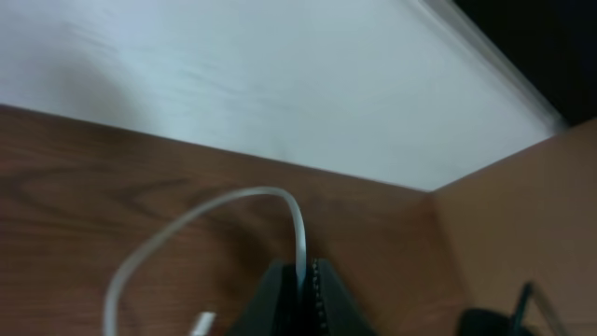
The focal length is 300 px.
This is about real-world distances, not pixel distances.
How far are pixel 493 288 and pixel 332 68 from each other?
2.568 ft

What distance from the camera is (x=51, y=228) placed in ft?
1.097

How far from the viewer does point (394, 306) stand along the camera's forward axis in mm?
639

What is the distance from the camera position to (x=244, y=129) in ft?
1.614

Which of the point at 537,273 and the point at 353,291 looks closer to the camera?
the point at 353,291

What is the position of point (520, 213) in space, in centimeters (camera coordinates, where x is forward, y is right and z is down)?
(79.0, 57.8, 11.8)

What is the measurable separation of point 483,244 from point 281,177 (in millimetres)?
639

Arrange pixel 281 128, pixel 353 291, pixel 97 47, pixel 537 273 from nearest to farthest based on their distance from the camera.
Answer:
pixel 97 47 → pixel 281 128 → pixel 353 291 → pixel 537 273

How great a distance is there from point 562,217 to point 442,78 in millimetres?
545

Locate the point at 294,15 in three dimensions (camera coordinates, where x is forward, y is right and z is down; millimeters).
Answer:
(322, -7, -163)

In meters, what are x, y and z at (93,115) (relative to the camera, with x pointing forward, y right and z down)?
(0.400, -0.276, -0.071)

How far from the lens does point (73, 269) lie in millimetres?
330

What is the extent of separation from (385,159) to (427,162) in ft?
0.463

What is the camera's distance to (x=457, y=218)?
917 millimetres

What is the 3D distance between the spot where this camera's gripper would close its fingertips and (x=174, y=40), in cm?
31.5

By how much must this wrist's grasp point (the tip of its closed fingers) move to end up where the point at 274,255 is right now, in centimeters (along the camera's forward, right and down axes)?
(41.1, -4.2, 11.1)

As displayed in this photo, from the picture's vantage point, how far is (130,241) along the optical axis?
1.242ft

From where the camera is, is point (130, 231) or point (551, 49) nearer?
point (130, 231)

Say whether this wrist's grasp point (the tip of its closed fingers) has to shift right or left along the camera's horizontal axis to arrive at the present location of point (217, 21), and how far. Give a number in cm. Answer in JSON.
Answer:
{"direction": "left", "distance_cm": 8.5}

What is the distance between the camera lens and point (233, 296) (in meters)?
0.431

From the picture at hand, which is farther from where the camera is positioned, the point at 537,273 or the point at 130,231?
the point at 537,273

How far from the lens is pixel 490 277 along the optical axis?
826 mm

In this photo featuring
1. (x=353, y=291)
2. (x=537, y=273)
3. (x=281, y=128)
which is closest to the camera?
(x=281, y=128)

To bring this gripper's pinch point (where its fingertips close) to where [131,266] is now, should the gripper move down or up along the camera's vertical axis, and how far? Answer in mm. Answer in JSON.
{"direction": "down", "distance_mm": 86}

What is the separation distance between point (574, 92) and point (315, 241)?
25.88 inches

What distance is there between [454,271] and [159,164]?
2.769 ft

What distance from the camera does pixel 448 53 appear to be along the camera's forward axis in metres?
0.421
